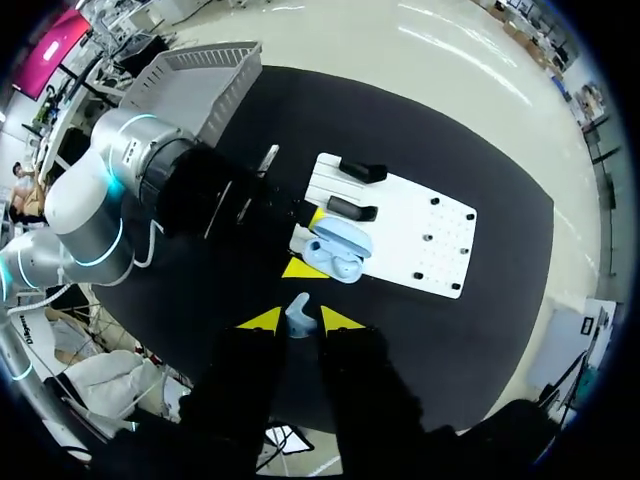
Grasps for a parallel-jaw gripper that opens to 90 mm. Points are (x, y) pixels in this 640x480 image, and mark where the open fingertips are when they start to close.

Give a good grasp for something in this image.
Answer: [[358, 189], [362, 161]]

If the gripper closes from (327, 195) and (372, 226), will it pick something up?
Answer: Yes

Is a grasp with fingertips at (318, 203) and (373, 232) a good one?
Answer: No

